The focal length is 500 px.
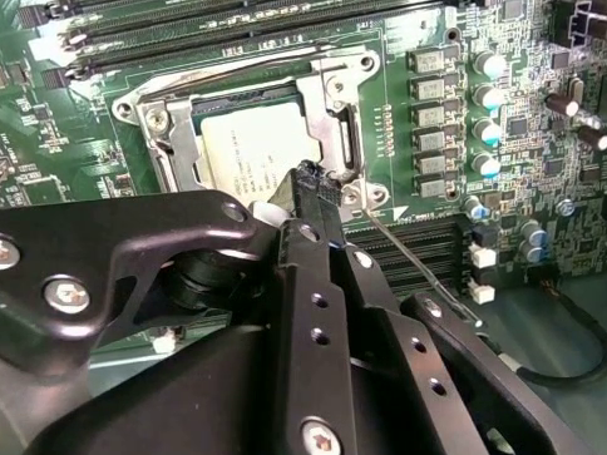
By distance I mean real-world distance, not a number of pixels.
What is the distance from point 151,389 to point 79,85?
0.150 m

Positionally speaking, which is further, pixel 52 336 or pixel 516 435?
pixel 516 435

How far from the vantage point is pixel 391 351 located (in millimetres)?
93

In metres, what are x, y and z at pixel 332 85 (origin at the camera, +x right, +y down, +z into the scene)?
(0.011, -0.053, 0.185)

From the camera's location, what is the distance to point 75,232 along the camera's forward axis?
3.23 inches

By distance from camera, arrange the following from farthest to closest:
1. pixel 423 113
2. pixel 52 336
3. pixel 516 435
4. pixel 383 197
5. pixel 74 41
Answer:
pixel 383 197 > pixel 423 113 > pixel 74 41 > pixel 516 435 > pixel 52 336

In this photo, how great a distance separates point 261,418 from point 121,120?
6.00 inches

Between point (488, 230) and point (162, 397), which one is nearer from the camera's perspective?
point (162, 397)

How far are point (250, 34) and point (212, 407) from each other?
5.63 inches

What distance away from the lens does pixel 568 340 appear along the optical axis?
0.216 m

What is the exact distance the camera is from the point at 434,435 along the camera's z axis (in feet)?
0.243

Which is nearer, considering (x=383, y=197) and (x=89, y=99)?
(x=89, y=99)

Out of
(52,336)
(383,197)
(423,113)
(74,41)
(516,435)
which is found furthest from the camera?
(383,197)

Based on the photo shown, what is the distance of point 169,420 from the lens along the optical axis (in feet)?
0.213

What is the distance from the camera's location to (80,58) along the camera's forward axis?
175mm

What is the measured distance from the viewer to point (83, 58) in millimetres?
175

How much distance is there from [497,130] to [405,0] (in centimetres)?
6.1

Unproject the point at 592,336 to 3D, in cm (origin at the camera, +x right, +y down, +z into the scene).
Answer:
(12.1, 4.6, 21.5)

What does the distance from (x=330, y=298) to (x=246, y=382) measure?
0.088 ft

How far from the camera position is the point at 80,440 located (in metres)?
0.057

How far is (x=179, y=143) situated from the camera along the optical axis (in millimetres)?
188

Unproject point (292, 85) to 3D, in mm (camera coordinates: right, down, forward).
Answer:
(-4, -53, 184)

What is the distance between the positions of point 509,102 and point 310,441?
0.573 feet
